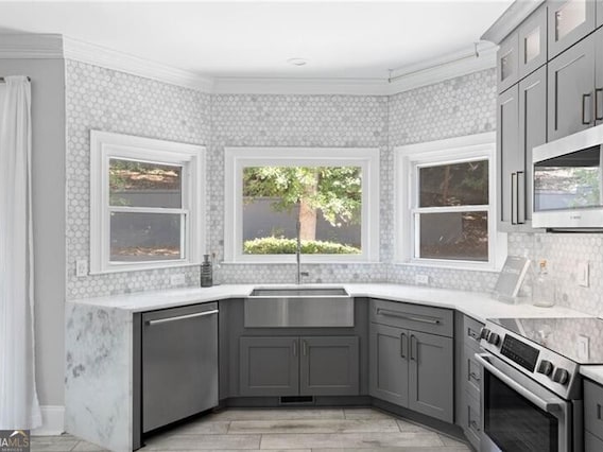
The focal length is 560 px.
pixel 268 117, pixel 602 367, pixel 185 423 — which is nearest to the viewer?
pixel 602 367

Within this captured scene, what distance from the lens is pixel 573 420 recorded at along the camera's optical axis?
205 cm

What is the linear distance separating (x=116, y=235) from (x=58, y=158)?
0.71m

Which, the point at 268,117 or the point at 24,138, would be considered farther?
the point at 268,117

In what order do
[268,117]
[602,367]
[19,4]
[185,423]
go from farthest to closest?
[268,117] > [185,423] > [19,4] > [602,367]

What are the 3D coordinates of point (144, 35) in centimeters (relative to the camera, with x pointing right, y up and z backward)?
(-105, 128, -373)

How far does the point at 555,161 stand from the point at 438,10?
4.22ft

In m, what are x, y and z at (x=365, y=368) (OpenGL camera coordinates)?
(0.48, -1.08, -4.19)

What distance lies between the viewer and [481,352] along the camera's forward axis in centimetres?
311

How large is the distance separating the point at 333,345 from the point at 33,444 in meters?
2.11

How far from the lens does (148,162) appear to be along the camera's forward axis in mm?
4403

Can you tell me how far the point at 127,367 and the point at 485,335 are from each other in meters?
2.13

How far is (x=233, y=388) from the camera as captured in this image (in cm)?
417

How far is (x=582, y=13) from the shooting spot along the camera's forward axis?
254 cm

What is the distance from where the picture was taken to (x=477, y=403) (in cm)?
322

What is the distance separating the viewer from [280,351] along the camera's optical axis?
4165mm

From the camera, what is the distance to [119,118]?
4.13 metres

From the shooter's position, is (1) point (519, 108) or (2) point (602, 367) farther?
(1) point (519, 108)

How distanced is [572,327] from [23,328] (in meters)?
3.32

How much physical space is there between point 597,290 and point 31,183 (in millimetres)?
3565

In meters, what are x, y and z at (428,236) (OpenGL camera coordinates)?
(1.07, -0.08, -4.67)

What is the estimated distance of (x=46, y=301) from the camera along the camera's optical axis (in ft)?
12.4

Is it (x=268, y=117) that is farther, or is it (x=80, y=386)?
(x=268, y=117)
